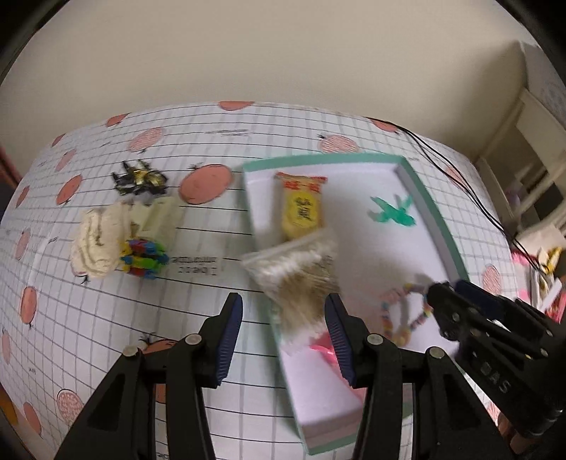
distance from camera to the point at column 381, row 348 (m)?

Approximately 0.069 m

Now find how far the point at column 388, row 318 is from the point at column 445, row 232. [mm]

Approximately 134 mm

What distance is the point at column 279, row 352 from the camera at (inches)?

Approximately 5.9 in

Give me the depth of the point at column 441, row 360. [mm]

Approximately 56 mm

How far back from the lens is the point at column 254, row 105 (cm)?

Approximately 33.7 cm

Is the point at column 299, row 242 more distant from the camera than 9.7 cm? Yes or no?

Yes

